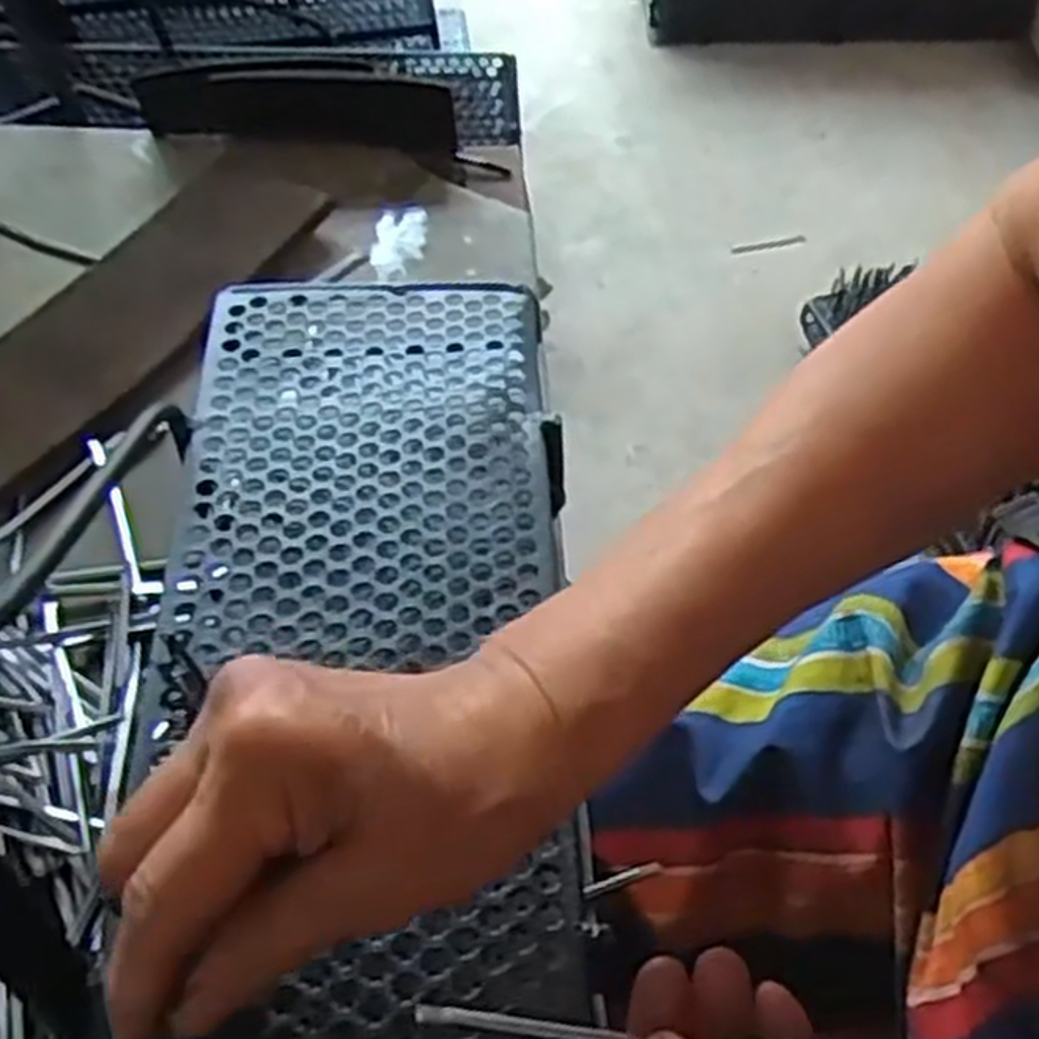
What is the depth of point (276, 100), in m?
0.69
